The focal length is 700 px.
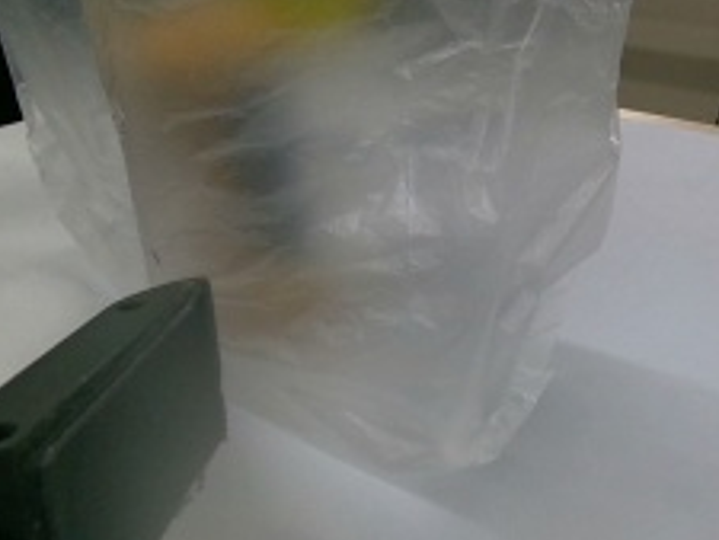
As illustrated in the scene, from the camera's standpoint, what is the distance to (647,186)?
38.8 cm

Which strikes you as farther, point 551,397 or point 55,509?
point 551,397

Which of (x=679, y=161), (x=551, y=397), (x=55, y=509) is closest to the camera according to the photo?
(x=55, y=509)

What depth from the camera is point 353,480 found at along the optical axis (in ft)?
0.766

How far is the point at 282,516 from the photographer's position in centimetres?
22.6

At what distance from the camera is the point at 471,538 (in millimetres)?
207

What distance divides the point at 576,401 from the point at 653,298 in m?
0.078

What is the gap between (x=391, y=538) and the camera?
0.211 meters

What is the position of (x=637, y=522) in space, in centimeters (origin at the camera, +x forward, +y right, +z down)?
(20.0, 8.4, 7.7)

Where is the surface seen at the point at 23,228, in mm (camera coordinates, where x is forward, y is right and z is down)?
(439, -190, -24)

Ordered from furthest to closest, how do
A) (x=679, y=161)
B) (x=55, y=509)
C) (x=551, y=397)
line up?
(x=679, y=161) > (x=551, y=397) > (x=55, y=509)

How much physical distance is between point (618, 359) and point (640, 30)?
143.7cm

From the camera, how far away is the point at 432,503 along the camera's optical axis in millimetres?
220

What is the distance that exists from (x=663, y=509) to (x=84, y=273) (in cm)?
29.9

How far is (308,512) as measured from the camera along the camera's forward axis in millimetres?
225

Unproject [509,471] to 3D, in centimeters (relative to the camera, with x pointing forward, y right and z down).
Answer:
(22.6, 5.0, 6.7)

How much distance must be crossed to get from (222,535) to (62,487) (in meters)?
0.170

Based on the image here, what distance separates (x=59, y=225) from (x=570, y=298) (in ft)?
0.983

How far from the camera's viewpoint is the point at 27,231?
433mm

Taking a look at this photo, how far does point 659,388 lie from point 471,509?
8.9cm

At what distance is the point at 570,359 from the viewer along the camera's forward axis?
26.9 centimetres

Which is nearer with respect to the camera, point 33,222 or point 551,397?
point 551,397
